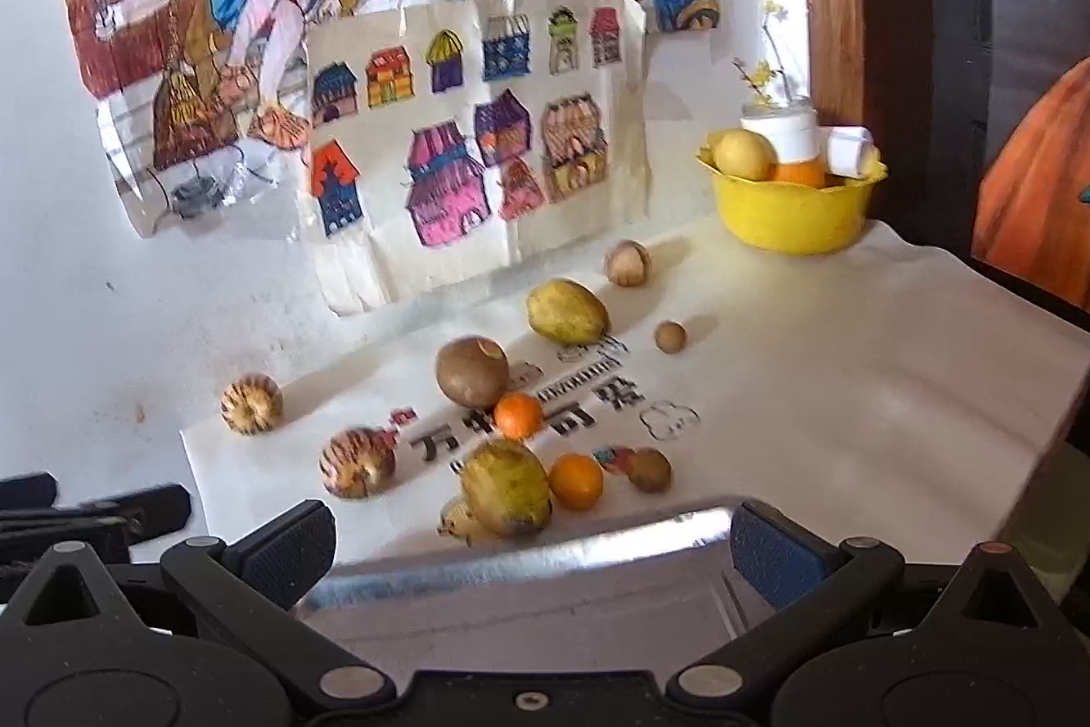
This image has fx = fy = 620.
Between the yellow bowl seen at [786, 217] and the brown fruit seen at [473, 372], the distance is 35.5 cm.
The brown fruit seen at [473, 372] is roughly 5.6 cm across.
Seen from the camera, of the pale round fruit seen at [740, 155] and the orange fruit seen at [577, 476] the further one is the pale round fruit.
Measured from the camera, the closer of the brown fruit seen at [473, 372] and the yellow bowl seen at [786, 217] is the brown fruit.
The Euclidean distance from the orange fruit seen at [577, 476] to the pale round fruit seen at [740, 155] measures 37.1 cm.
